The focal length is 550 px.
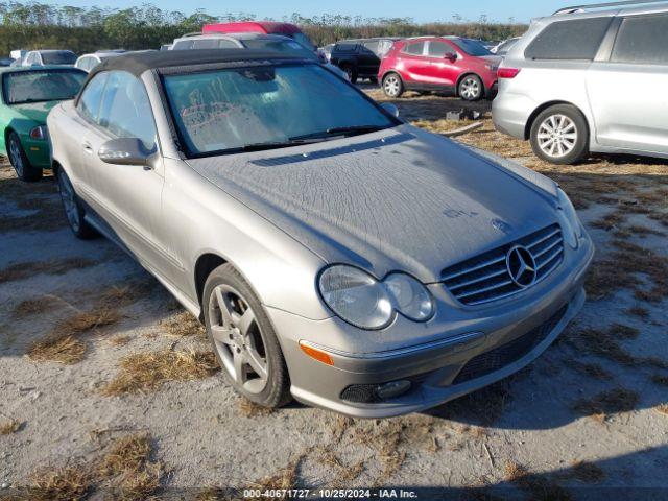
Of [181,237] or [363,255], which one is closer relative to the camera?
[363,255]

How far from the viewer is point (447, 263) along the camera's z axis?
7.20 feet

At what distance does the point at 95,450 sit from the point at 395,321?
1416 millimetres

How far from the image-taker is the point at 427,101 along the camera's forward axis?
13844 millimetres

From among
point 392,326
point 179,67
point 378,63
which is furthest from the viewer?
point 378,63

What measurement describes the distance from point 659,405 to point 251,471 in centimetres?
185

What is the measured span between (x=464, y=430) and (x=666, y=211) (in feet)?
12.1

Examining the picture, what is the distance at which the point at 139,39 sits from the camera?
4466 centimetres

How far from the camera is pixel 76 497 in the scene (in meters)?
2.12

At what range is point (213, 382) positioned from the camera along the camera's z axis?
281 centimetres

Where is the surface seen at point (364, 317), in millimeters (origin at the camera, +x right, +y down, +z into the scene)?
(115, 251, 2064)

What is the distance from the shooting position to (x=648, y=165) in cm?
654

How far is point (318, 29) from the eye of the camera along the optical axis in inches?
2018

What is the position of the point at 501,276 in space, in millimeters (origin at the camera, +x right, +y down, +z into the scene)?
(693, 106, 2293)

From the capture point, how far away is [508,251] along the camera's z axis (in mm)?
2344

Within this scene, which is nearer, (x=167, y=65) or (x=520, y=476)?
(x=520, y=476)

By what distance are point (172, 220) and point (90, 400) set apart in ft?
3.16

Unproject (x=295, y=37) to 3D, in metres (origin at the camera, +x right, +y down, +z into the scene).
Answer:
(-0.97, -5.41, 14.04)

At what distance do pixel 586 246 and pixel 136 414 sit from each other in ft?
7.74

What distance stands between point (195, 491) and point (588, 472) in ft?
5.02

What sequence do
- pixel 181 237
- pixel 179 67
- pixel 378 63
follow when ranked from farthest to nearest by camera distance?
pixel 378 63 > pixel 179 67 > pixel 181 237

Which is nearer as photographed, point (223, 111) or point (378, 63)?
point (223, 111)

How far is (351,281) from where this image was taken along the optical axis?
2107 mm
